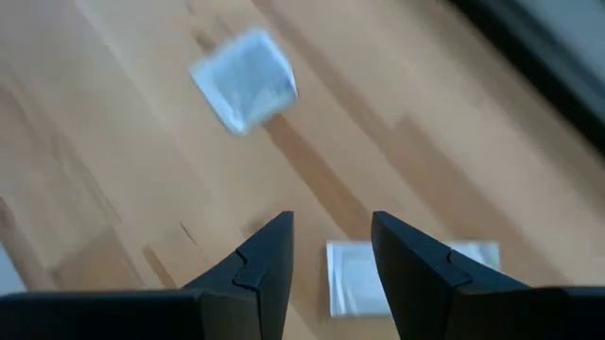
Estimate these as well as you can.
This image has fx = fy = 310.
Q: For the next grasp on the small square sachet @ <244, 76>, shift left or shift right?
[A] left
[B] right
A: [A] left
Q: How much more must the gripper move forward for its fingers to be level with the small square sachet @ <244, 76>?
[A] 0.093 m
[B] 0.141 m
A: [A] 0.093 m
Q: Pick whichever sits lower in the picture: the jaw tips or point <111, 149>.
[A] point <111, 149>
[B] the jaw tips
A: [B] the jaw tips
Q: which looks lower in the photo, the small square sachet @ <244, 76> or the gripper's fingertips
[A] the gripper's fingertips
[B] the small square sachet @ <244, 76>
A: [A] the gripper's fingertips
